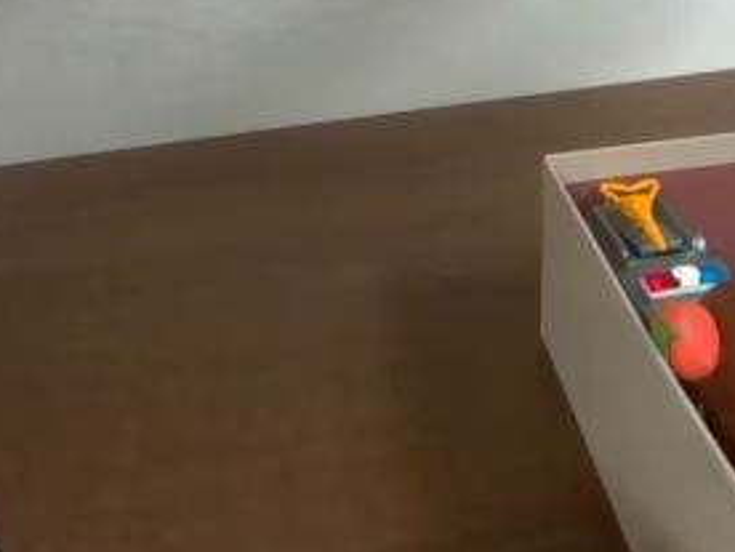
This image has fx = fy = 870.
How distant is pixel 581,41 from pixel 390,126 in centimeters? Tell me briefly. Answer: Roughly 15.5 centimetres in a straight line.
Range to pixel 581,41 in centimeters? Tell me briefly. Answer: 61.3 centimetres from the camera.
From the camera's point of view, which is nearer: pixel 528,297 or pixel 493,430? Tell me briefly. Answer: Pixel 493,430, I think.
